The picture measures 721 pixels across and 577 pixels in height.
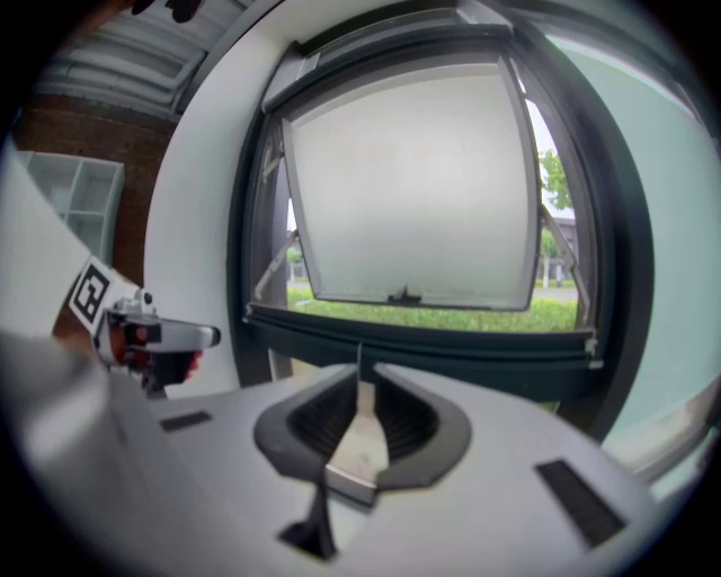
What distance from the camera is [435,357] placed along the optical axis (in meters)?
0.237

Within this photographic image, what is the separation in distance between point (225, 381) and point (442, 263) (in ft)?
2.677

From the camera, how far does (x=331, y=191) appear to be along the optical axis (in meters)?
0.568

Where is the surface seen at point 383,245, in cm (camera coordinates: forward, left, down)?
(56.6, -7.0, -13.3)

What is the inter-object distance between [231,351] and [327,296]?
1.366ft

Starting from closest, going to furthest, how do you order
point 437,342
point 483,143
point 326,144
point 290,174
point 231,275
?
point 437,342, point 483,143, point 231,275, point 326,144, point 290,174

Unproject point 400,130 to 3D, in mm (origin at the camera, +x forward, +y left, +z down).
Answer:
(400, -112, -463)

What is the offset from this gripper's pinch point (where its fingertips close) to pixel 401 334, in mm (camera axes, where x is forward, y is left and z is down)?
(158, -69, 28)

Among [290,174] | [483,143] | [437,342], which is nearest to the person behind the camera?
[437,342]

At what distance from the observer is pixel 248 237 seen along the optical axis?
1.488 ft

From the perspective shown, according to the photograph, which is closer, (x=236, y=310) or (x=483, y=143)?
(x=483, y=143)

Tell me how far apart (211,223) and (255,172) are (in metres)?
0.216

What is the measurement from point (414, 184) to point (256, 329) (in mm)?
642

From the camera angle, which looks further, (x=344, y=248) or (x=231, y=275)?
(x=344, y=248)

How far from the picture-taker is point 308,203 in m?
0.628

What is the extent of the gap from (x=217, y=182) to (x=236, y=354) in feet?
1.852

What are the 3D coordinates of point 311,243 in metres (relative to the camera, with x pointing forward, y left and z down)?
(0.691, 0.218, -0.170)

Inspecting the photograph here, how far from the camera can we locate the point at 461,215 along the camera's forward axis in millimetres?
433

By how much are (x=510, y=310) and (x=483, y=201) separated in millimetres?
333

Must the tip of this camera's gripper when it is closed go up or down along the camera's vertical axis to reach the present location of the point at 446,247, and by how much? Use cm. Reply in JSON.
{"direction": "up", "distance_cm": 16.6}

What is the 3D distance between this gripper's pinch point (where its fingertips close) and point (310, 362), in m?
0.314

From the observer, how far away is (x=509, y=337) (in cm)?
19.6

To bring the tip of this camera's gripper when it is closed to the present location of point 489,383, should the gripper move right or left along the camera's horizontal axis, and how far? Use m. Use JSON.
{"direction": "right", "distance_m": 0.207}

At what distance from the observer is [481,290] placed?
0.473 m

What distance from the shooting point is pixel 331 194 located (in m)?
0.572

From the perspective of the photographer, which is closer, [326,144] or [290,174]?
[326,144]

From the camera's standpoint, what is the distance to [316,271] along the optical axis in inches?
28.43
